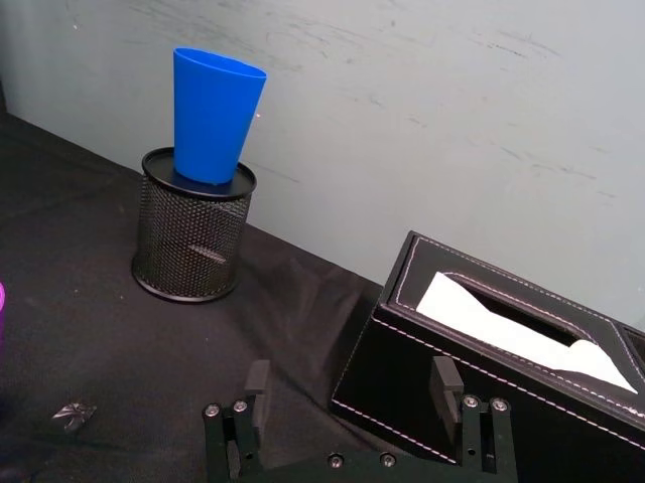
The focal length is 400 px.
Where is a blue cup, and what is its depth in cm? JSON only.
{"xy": [218, 90], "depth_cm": 24.8}
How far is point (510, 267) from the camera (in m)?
0.681
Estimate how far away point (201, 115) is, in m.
0.258
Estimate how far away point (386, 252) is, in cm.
74.1
